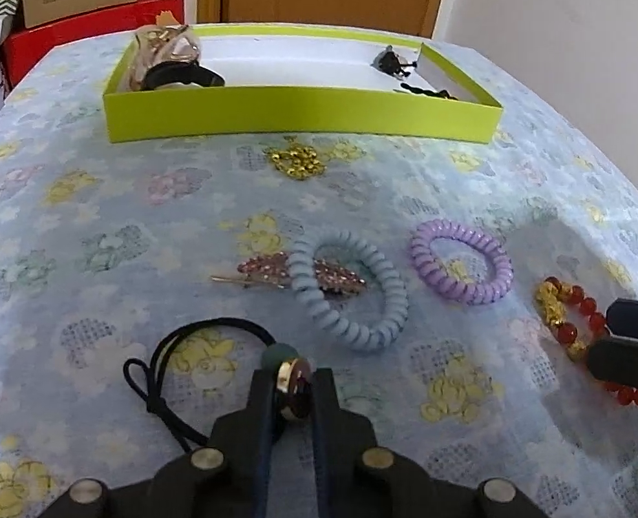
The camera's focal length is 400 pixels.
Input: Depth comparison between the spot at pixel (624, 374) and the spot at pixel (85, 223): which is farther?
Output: The spot at pixel (85, 223).
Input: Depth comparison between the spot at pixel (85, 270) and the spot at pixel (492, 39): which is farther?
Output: The spot at pixel (492, 39).
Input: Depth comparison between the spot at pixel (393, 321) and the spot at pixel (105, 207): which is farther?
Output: The spot at pixel (105, 207).
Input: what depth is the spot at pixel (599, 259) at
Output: 8.3 inches.
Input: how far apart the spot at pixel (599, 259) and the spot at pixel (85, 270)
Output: 11.4 inches.
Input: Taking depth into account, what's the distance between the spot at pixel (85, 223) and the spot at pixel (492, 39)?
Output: 59.7 inches.
